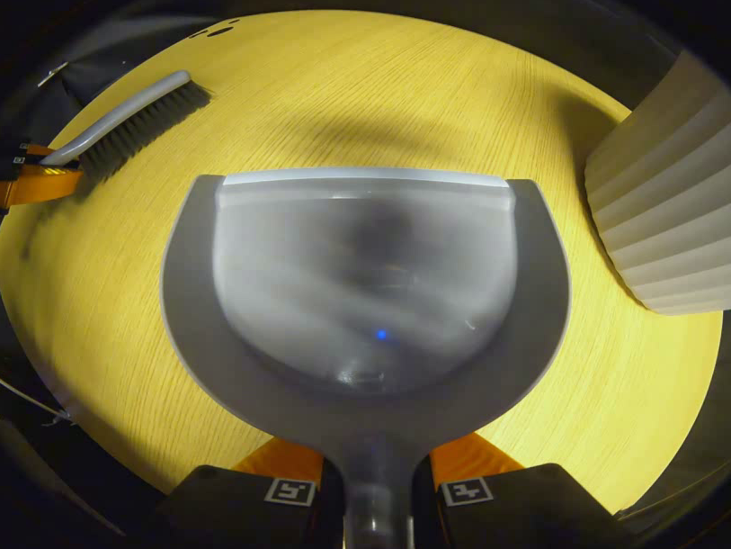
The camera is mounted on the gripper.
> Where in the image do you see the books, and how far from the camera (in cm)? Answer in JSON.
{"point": null, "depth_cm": null}
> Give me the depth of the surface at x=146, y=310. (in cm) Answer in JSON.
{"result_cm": 14.8}
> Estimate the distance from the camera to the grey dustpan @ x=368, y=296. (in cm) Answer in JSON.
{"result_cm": 15.2}
